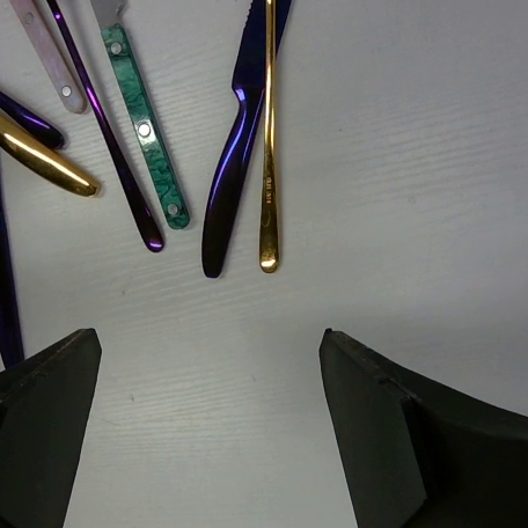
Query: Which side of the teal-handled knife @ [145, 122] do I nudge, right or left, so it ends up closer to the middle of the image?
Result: left
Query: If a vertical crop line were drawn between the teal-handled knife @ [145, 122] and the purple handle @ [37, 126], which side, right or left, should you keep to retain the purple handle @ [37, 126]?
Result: left
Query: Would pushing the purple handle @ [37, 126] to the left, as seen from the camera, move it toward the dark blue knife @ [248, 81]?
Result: no
